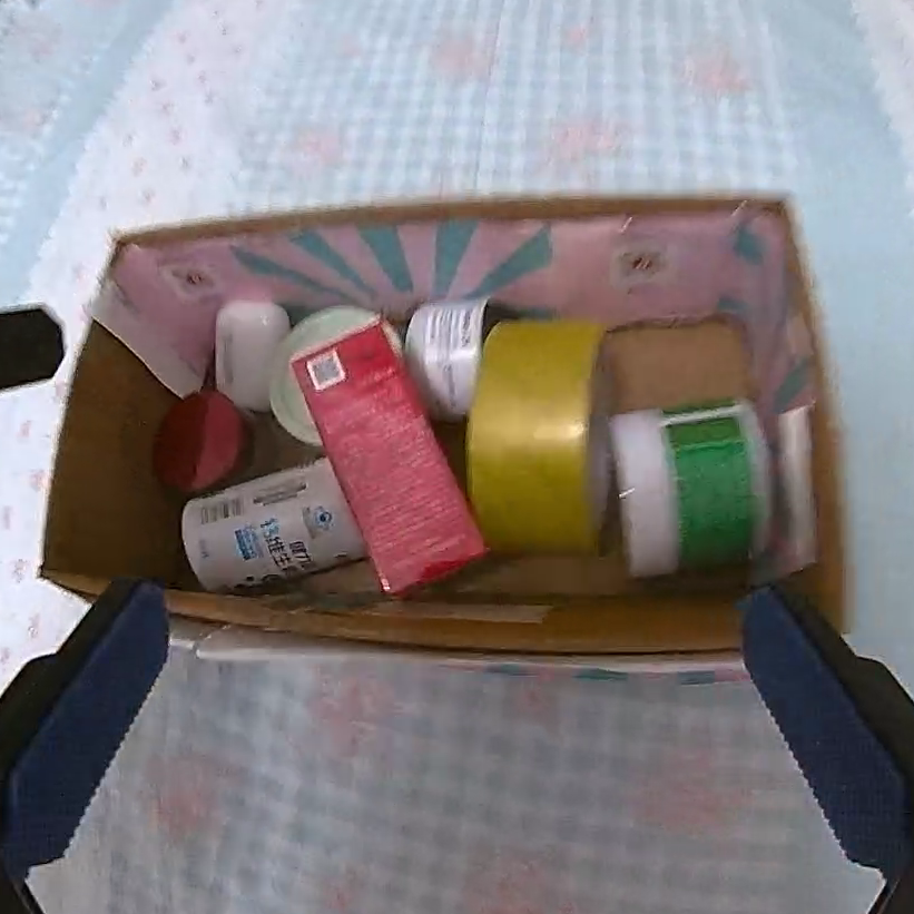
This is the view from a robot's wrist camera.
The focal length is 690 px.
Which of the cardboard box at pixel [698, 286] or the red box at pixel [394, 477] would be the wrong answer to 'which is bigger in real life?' the red box
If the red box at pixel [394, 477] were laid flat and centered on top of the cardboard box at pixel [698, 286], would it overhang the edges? no
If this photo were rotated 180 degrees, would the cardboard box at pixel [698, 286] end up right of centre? no
